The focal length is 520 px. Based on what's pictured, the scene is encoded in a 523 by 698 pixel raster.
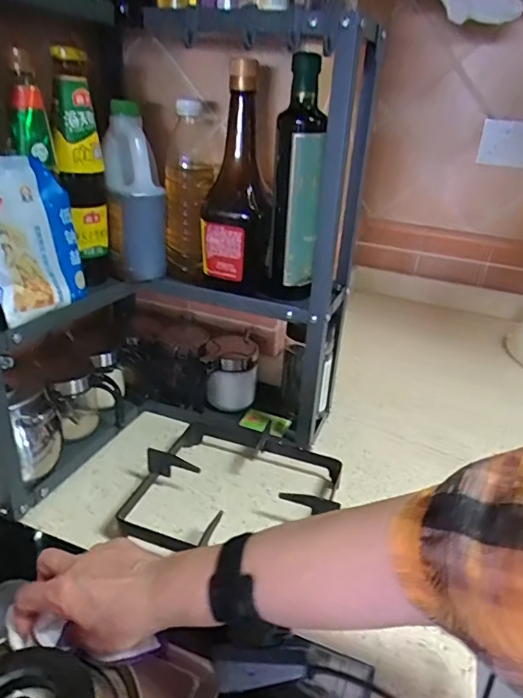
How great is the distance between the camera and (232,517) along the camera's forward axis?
1.949 feet

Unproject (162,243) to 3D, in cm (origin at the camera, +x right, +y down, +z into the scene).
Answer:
(-13.6, -14.5, 71.8)

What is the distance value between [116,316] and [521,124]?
3.028ft

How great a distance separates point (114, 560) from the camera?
42.8cm

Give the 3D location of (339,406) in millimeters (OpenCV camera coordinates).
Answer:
(120, 89, 802)

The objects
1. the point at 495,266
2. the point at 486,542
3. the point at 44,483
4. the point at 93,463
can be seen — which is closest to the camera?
the point at 486,542

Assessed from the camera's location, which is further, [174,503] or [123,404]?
[123,404]

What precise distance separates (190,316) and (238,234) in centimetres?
23.4

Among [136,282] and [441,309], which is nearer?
[136,282]

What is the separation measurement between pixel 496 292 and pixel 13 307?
1.086 metres

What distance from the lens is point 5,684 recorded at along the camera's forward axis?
37.8cm

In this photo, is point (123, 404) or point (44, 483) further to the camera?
point (123, 404)

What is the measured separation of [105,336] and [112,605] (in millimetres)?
463

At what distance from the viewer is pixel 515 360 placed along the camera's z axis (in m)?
1.034

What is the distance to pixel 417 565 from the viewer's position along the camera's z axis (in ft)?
0.961

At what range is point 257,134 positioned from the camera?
696mm

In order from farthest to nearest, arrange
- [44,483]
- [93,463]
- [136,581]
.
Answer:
1. [93,463]
2. [44,483]
3. [136,581]

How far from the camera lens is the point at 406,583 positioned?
11.80 inches

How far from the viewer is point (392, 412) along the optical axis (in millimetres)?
818

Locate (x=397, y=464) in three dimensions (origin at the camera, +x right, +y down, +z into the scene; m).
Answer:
(0.181, 0.154, 0.697)

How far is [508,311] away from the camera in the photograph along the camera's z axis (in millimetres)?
1231

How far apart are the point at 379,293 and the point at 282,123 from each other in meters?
0.731

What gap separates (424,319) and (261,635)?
1015mm
